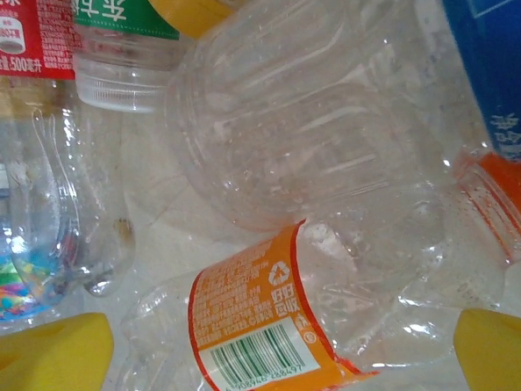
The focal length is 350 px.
Given that the orange label near column 289, row 375 won't move, must the orange cap near column 189, row 9 go left or right to reach it?
right
Which way does the orange label near column 289, row 375 have to go in the picture to reach the orange cap near column 189, row 9? Up or down?
up
